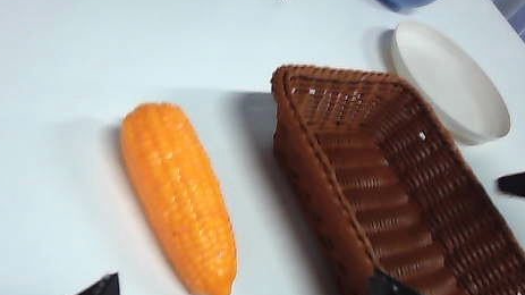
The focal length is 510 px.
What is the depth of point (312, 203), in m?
0.401
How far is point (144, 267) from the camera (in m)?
0.330
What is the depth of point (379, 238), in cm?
43.9
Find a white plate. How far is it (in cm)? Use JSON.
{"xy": [448, 82], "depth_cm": 71.4}
